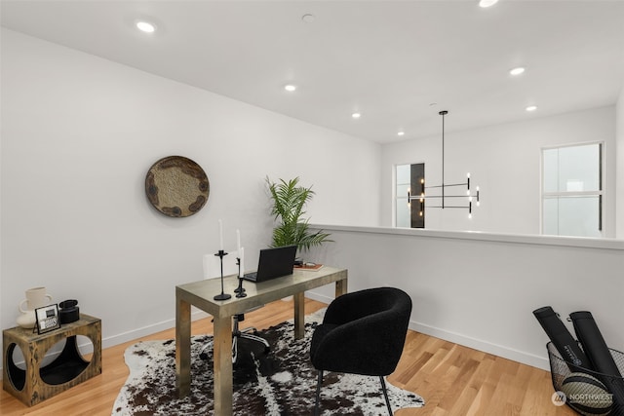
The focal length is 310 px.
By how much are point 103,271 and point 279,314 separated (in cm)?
180

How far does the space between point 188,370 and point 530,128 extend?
5.36 m

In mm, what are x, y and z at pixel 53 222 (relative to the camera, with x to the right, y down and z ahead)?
(-2069, 117, 2467)

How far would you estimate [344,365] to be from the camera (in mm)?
1638

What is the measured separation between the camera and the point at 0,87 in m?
2.24

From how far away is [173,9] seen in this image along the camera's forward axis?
206 cm

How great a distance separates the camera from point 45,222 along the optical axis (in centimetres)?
243

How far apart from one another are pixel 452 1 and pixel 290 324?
3014 mm

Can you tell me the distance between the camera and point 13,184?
2.29m

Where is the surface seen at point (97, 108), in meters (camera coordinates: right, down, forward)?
(-1.87, -0.86, 2.68)

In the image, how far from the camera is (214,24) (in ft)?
7.33

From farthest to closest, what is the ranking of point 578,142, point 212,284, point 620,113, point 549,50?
point 578,142 > point 620,113 > point 549,50 > point 212,284

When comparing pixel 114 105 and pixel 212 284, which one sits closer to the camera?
pixel 212 284

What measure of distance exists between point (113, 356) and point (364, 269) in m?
2.47

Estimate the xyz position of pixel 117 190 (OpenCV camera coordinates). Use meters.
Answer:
(-1.77, -0.16, 2.80)

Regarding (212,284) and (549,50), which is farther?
(549,50)

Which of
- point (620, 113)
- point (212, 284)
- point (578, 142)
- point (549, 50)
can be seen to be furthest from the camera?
point (578, 142)

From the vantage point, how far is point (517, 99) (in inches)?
149

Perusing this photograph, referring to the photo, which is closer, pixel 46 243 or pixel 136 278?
pixel 46 243

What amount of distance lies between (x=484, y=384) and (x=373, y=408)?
2.89 feet

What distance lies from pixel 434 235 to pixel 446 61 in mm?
1580

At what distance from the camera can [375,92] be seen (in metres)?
3.53

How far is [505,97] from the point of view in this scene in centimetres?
371
